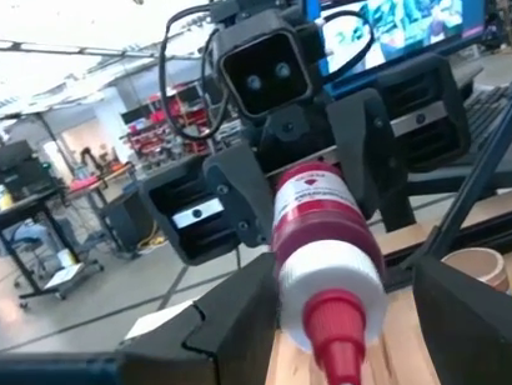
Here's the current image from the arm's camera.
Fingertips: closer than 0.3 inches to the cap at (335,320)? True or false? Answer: False
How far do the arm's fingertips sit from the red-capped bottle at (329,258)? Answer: Around 1.0 centimetres to the red-capped bottle at (329,258).
